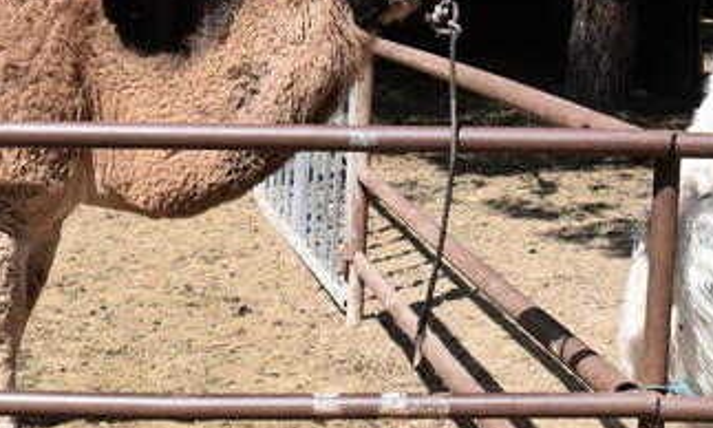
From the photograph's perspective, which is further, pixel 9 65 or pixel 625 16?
pixel 625 16

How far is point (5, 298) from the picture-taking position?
3679 millimetres

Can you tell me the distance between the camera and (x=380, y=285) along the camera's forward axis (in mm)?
6471

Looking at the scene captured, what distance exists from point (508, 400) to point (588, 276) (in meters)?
5.40

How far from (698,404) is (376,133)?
29.7 inches

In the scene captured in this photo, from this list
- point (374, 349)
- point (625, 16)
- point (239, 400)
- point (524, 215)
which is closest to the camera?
point (239, 400)

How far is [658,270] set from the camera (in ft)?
9.52

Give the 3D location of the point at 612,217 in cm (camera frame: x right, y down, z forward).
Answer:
(156, 2, 963)

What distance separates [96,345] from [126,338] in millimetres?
170

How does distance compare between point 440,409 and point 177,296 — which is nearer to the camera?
point 440,409

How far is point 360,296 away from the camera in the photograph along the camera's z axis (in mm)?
7138

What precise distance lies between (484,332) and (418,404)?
429cm

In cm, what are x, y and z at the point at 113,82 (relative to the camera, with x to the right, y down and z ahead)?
(-59, -32, 389)

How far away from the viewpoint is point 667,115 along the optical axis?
13.1 m

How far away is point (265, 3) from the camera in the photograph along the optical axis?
3.77m

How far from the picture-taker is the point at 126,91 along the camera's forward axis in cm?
387

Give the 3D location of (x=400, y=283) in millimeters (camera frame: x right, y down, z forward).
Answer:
(218, 339, 7794)

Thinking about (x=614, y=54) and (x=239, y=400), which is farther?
(x=614, y=54)

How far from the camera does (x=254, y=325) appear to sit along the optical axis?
718 cm

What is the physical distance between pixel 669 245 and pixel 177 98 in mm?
1397

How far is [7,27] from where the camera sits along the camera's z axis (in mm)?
3789

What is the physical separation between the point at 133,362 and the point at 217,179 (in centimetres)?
302

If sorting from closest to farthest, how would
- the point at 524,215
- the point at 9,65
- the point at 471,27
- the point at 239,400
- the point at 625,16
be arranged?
the point at 239,400
the point at 9,65
the point at 524,215
the point at 625,16
the point at 471,27
